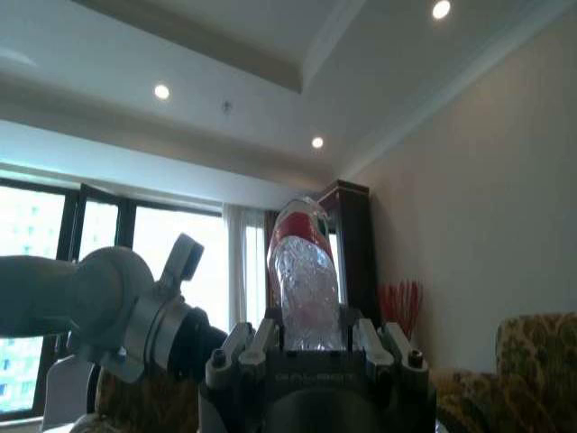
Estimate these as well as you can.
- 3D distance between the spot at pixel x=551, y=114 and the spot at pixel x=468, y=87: 0.6 m
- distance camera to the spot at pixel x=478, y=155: 2.2 m
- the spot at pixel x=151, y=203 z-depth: 3.9 m
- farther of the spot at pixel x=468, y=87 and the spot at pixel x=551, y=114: the spot at pixel x=468, y=87
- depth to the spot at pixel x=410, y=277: 2.6 m
